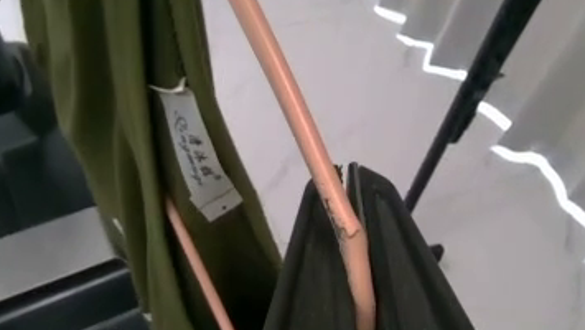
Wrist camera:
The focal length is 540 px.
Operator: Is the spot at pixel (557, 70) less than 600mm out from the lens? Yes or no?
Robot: no
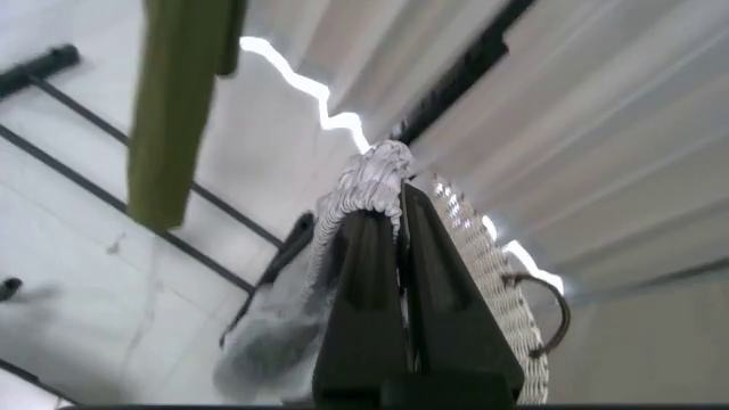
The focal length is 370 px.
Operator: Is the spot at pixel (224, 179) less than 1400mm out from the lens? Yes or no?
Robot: yes
